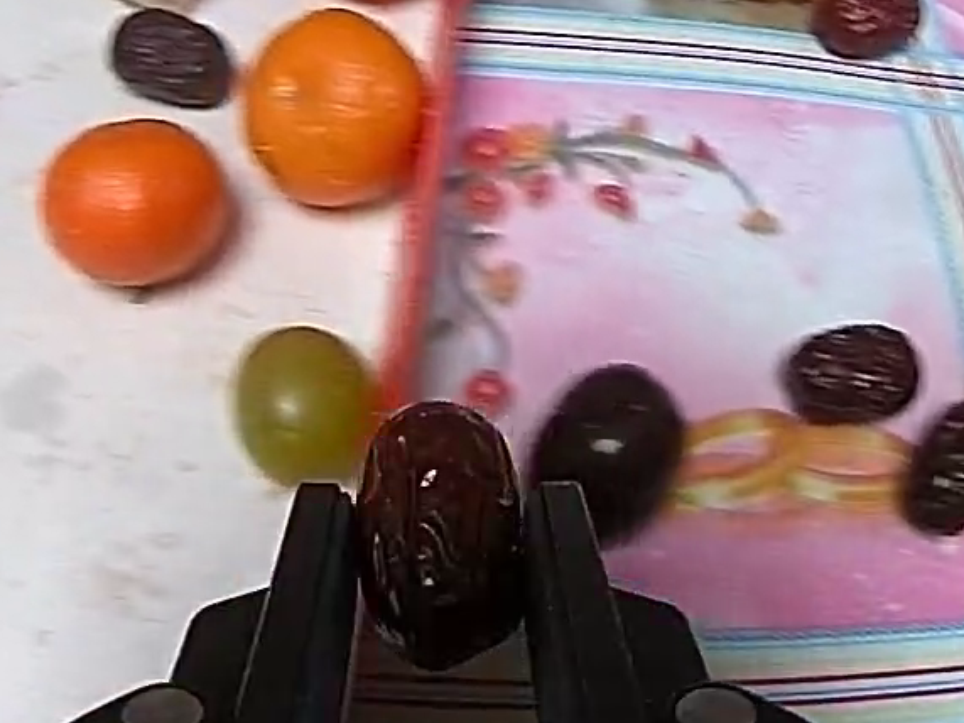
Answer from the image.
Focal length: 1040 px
The green grape @ column 303, row 392 sits 16.0 centimeters from the camera.
The width across the mandarin @ column 331, row 95 works out to 3.3 centimeters.
The dark date @ column 856, row 369 appears at a camera distance of 17.6 centimeters.
Taking depth into account, the dark date @ column 856, row 369 and the green grape @ column 303, row 392 are 9.8 centimeters apart.
